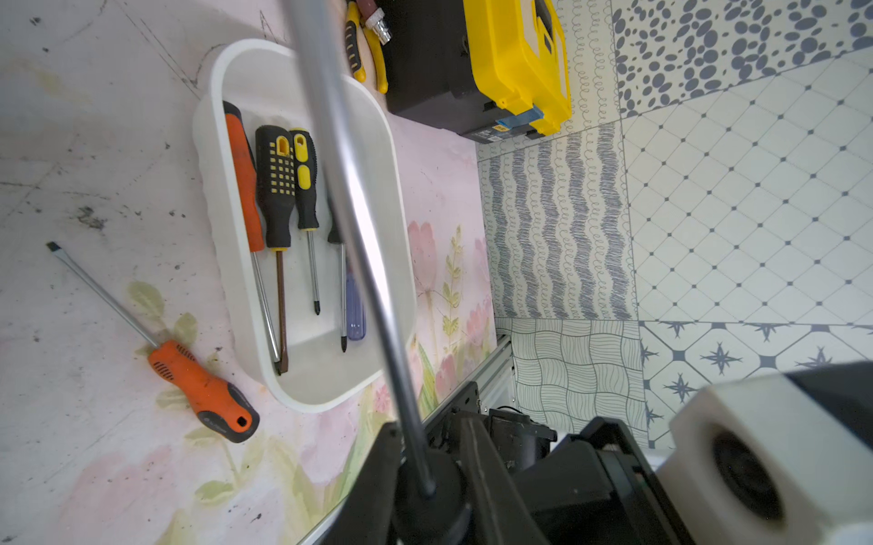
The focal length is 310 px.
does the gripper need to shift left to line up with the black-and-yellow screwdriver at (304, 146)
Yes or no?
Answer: yes
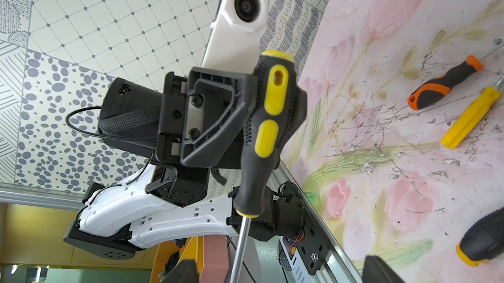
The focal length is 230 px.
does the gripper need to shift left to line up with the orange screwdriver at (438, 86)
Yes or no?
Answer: no
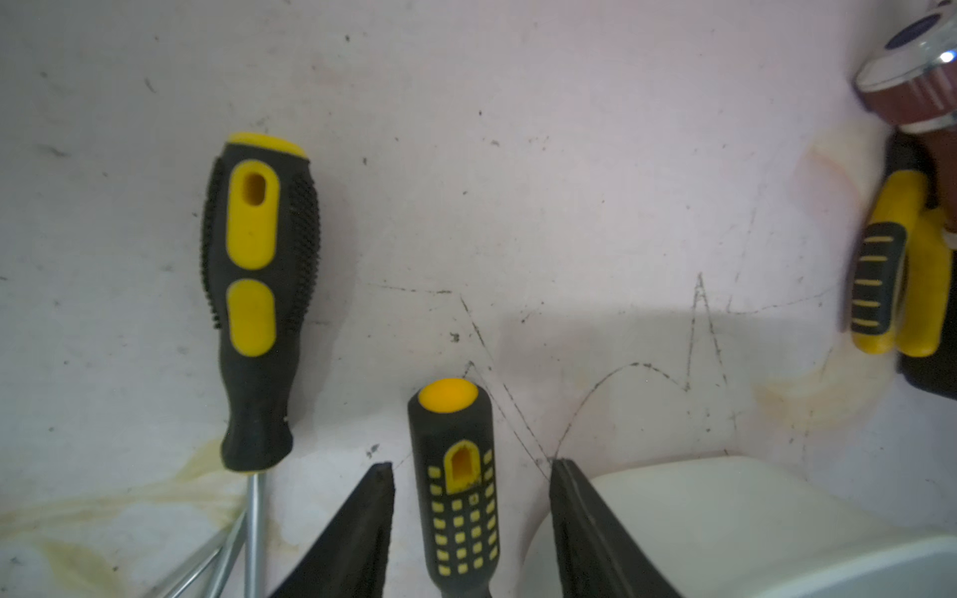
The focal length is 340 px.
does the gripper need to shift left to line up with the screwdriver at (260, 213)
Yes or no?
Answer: yes
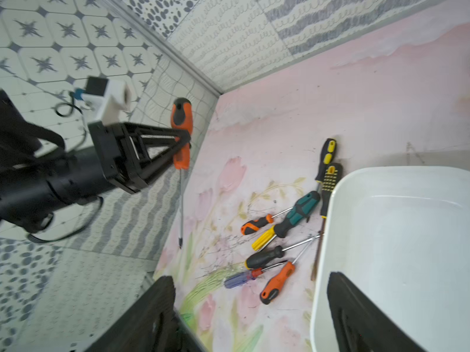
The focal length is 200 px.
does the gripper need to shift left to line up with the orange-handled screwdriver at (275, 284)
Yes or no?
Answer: no
